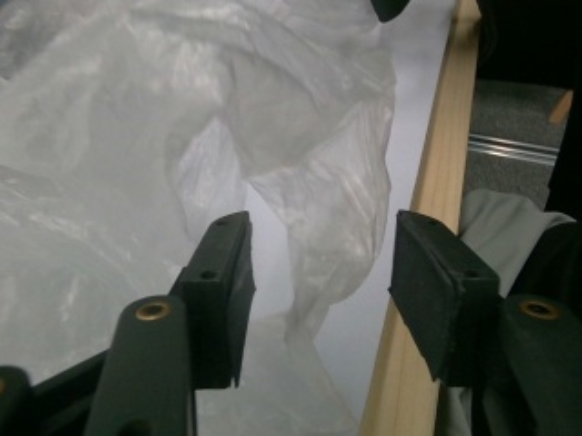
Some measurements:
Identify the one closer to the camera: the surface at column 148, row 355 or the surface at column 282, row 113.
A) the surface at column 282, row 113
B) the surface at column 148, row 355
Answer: B
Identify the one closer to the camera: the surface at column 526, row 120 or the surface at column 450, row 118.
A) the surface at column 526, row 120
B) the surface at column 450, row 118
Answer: B
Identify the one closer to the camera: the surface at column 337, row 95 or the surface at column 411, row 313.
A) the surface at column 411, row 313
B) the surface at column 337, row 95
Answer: A
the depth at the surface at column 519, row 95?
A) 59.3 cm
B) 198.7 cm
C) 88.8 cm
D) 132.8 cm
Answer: D
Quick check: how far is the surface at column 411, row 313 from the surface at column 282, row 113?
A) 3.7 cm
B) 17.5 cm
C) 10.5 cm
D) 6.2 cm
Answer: B
